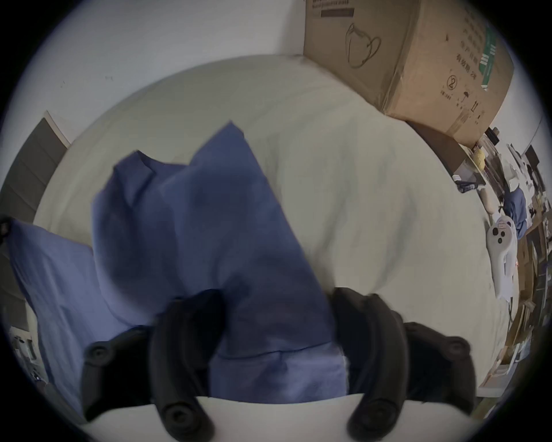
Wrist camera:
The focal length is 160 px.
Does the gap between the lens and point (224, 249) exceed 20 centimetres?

no

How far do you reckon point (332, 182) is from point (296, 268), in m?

0.081 metres

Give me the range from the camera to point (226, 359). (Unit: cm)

8.3 centimetres

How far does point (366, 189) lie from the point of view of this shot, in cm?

13.5 centimetres

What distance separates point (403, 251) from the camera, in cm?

10.9 centimetres

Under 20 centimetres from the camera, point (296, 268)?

yes

